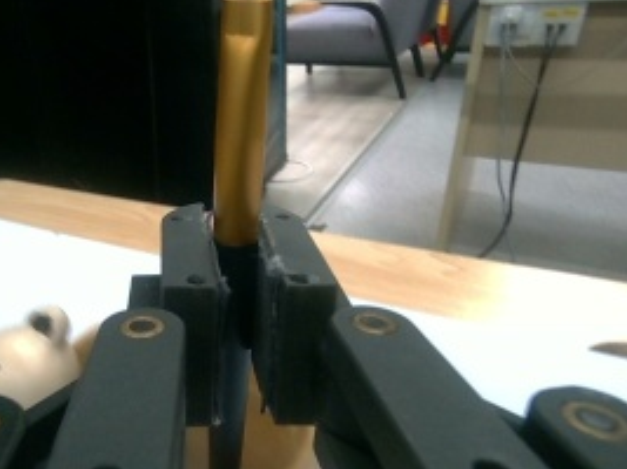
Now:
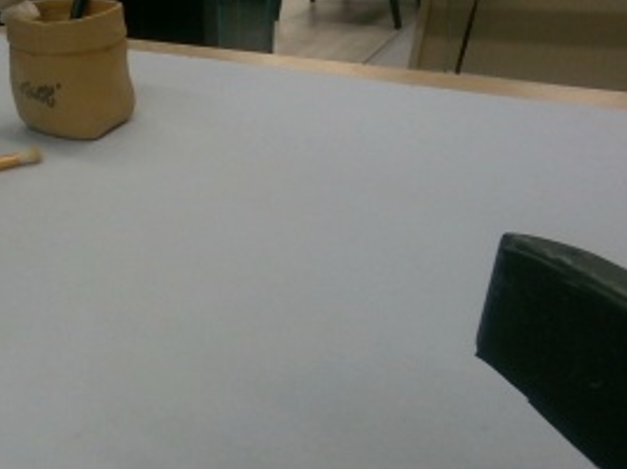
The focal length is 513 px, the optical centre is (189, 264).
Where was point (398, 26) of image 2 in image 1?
[402, 96]
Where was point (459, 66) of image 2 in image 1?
[515, 156]
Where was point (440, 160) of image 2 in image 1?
out of view
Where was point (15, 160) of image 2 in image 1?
out of view
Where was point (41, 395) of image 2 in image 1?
out of view
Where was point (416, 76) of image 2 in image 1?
out of view
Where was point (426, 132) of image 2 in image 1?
out of view
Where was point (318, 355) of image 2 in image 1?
out of view
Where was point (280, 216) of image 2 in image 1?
out of view
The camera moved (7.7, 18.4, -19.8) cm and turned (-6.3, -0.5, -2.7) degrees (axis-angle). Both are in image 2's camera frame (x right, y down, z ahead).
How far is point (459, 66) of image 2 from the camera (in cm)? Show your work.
Match in image 1: (515, 156)
Lens distortion: small
Corrected for the turn = (515, 156) rotated by (6.3, 0.5, 2.7) degrees = (537, 111)
Shift in x = 537 - 459 = 78 px
Pixels from centre = 537 - 189 = 348 px
Depth = (focal length * move right - pixels from centre * move ahead) / shift = (513 * 7.7 - 348 * (-19.8)) / 78 = (3950.1 - (-6890.4)) / 78 = 10840.5 / 78 = 139.0 cm
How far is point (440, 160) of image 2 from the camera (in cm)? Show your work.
Match in image 1: out of view, so can't triangulate
Depth by eye ~ 29.1 cm
